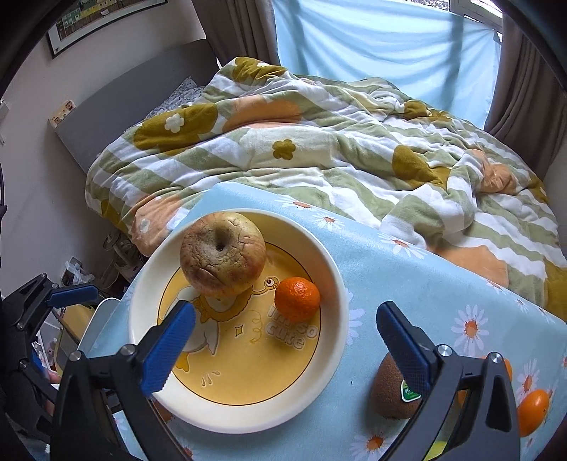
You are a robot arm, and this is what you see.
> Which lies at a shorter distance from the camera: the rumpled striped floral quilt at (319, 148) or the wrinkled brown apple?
The wrinkled brown apple
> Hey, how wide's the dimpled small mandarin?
36 millimeters
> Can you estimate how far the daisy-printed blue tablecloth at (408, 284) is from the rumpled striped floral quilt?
462 millimeters
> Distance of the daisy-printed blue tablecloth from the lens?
182 millimeters
